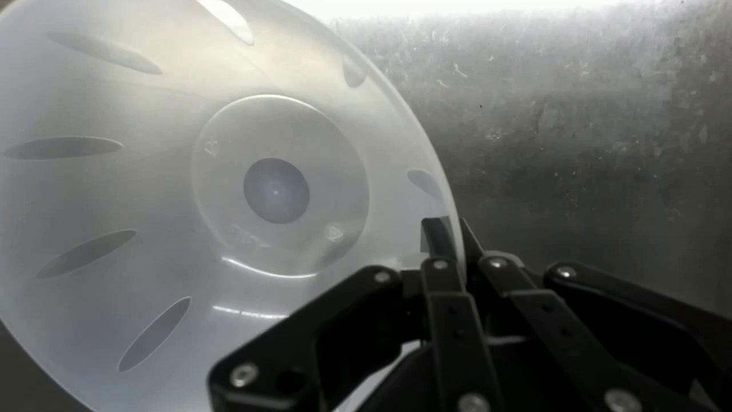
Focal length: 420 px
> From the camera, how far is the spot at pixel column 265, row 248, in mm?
Measured from the camera, the spot at pixel column 265, row 248 is 245 millimetres away.
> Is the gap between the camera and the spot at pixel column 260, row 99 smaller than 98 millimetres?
Nope.
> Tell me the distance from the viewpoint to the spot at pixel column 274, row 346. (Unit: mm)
The spot at pixel column 274, row 346 has a depth from the camera of 93 millimetres.
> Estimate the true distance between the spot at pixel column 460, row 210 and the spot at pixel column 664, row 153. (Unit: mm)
The 3D distance between the spot at pixel column 460, row 210 and the spot at pixel column 664, row 153 comes to 103 millimetres.
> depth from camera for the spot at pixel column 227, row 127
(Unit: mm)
The distance from the camera to the spot at pixel column 227, row 127 comes out to 224 millimetres.
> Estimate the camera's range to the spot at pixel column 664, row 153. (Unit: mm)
Seen from the camera, the spot at pixel column 664, row 153 lies at a depth of 206 millimetres.
